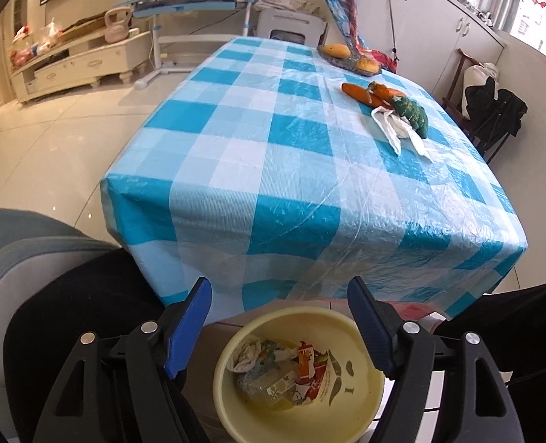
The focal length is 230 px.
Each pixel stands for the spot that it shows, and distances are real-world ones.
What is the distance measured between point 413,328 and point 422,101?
503mm

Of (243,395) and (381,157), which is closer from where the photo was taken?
(381,157)

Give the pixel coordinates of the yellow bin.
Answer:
(298, 428)

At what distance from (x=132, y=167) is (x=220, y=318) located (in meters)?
0.180

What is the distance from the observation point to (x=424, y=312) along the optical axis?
34.4 centimetres

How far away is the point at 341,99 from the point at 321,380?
466 mm

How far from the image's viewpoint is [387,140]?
22.3 centimetres

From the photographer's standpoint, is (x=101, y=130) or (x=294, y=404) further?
(x=101, y=130)

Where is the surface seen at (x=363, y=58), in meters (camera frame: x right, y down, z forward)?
(0.184, -0.334, 0.365)

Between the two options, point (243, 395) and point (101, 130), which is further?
point (101, 130)

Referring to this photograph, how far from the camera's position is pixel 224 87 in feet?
0.774

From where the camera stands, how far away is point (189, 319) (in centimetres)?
8.5

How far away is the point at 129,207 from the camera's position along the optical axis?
14.3 cm

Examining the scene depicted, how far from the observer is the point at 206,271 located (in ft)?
0.641

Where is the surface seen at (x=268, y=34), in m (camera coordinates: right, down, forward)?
(-0.030, -1.045, 0.986)

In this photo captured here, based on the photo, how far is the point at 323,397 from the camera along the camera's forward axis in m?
0.332

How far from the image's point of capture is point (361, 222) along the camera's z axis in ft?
0.493

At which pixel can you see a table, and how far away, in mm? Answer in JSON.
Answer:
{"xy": [298, 187], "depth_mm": 157}

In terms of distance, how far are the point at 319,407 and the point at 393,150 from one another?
1.437 ft
